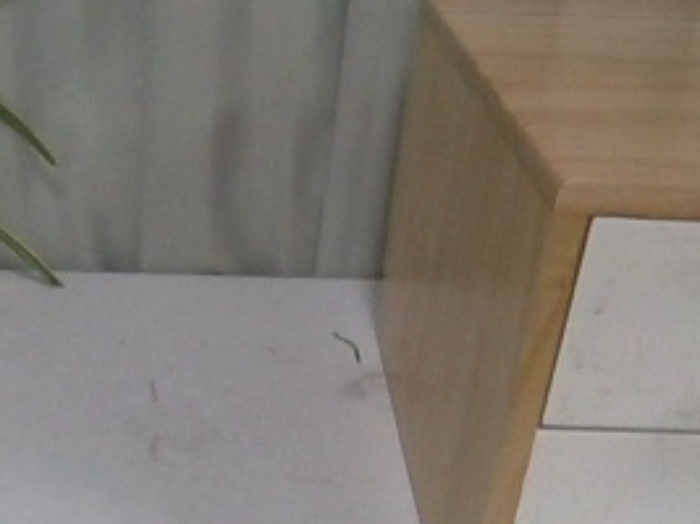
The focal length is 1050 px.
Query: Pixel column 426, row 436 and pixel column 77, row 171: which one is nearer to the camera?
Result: Pixel column 426, row 436.
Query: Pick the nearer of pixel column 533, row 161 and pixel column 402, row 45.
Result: Pixel column 533, row 161.
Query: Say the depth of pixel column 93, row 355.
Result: Approx. 0.604m.
